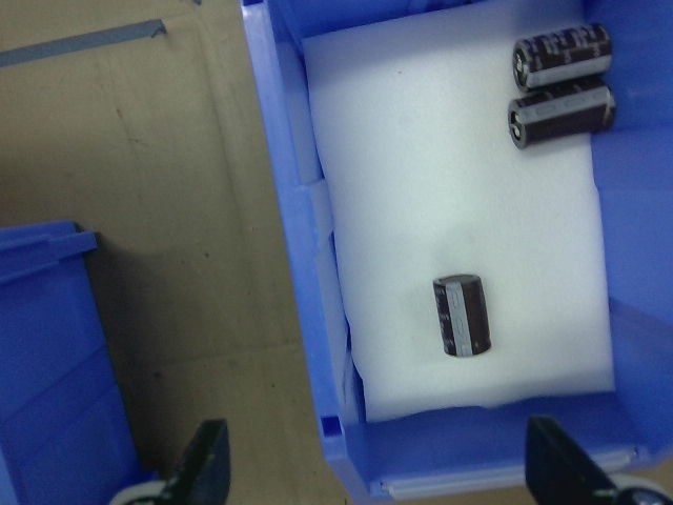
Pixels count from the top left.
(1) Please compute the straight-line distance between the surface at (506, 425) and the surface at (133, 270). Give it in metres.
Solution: 0.280 metres
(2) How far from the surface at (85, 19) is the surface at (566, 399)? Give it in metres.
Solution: 0.412 metres
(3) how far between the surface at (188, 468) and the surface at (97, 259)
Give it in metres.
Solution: 0.277 metres
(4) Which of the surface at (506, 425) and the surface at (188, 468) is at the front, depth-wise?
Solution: the surface at (188, 468)
